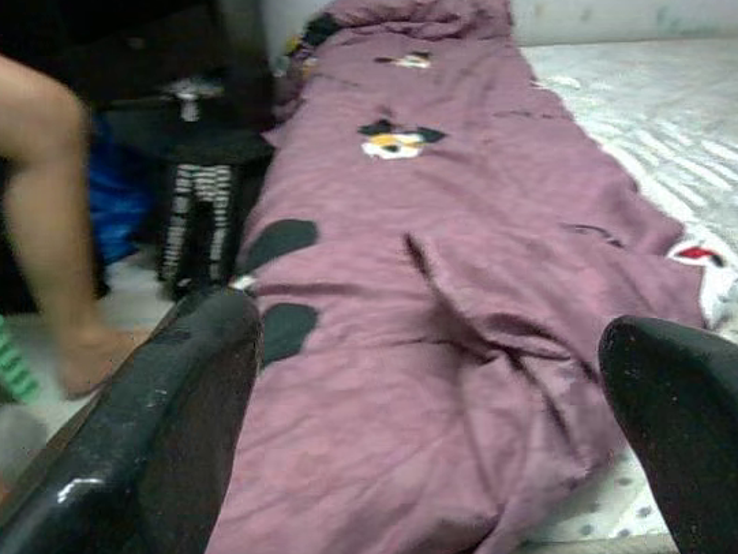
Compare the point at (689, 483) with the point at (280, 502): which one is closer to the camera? The point at (689, 483).
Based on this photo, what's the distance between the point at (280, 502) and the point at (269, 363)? 12.1 cm.
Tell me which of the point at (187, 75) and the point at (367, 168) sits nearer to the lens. The point at (367, 168).
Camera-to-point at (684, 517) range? 7.6 cm.
